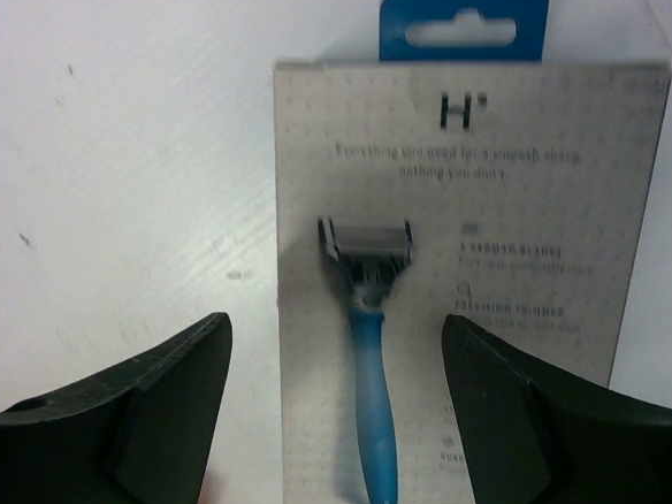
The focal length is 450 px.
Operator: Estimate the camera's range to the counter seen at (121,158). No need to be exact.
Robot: 19 centimeters
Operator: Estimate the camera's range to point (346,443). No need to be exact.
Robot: 16 centimeters
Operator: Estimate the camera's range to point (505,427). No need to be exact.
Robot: 9 centimeters
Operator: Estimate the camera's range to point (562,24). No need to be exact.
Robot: 15 centimeters
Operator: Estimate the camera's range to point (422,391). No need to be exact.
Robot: 15 centimeters
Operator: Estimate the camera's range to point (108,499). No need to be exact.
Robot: 7 centimeters
